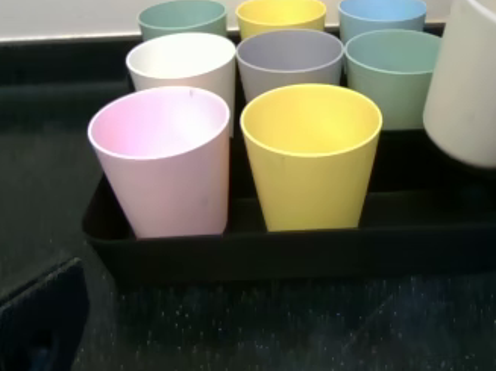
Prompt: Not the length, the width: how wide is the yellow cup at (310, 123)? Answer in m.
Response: My estimate is 0.064 m.

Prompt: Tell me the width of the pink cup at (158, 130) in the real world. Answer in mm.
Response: I'd estimate 65 mm.

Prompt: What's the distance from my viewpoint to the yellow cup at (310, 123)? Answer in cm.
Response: I'd say 30.2 cm.

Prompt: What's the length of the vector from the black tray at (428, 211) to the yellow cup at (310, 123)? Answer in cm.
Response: That's roughly 10.7 cm.

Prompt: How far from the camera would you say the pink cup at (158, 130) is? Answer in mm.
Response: Somewhere near 296 mm.

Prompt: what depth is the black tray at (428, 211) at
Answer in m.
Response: Close to 0.336 m.

